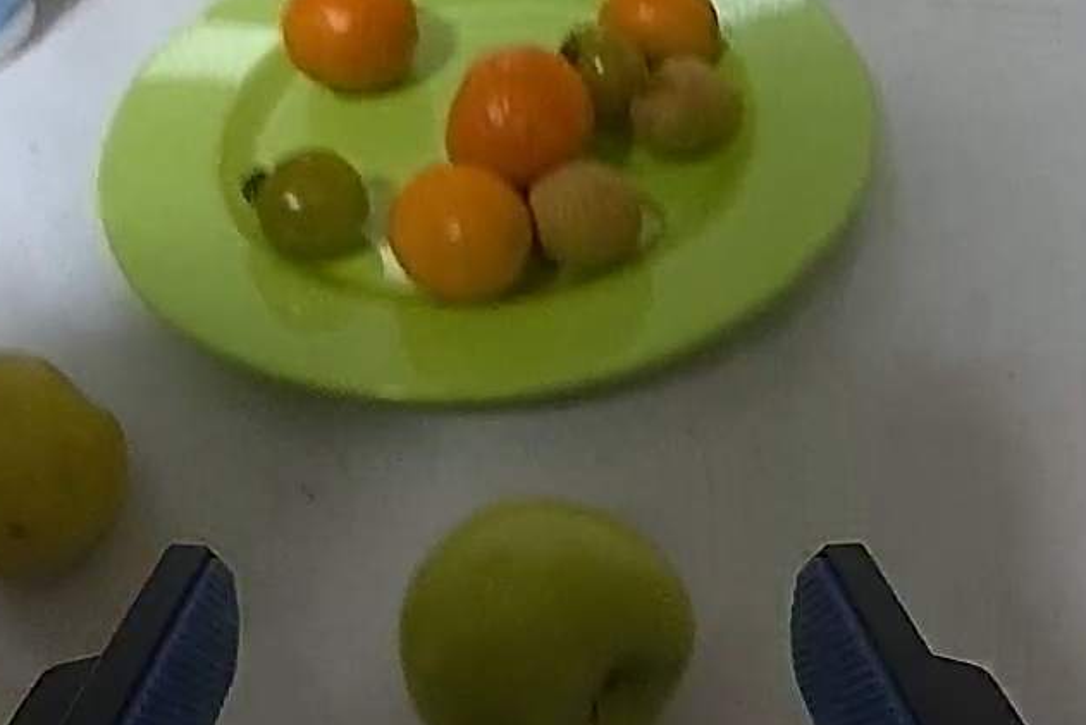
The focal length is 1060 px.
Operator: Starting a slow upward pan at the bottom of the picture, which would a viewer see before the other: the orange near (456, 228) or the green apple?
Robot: the green apple
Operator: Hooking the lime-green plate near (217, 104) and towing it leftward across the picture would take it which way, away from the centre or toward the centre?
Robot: away from the centre
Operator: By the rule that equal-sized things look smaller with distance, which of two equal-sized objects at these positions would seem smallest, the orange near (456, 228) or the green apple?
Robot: the orange
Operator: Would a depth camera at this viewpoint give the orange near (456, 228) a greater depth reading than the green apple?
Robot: yes
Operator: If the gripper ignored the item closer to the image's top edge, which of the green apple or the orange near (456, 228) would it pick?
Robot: the green apple
